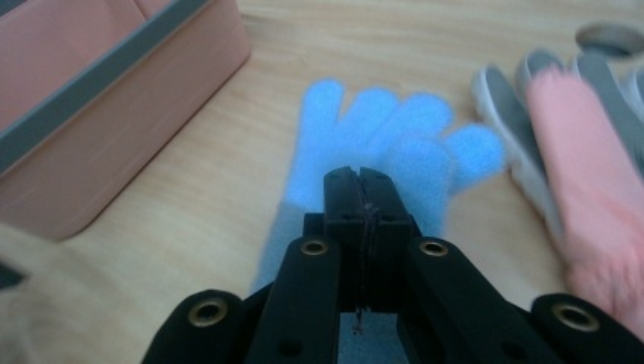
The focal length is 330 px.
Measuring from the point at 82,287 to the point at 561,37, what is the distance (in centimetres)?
41.8

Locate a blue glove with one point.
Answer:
[378, 143]

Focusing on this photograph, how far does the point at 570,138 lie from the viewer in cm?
16.6

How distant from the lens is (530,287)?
0.18m

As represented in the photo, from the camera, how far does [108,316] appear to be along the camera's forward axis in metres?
0.20

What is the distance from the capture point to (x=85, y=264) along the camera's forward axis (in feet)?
0.75

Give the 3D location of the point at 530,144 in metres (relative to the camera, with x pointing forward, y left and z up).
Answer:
(0.194, -0.124, 0.022)

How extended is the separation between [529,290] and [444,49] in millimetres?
214

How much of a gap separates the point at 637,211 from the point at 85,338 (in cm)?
30.2

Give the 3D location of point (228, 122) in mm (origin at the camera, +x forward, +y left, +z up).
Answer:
(286, 80, 52)

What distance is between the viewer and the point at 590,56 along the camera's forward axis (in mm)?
221

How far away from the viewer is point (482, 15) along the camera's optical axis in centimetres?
31.3

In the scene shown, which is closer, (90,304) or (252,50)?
(90,304)

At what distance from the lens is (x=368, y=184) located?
94 mm

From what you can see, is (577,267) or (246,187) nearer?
(577,267)

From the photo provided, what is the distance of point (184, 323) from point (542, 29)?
357 mm

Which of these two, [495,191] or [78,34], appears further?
[78,34]

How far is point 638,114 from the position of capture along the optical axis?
0.634 ft
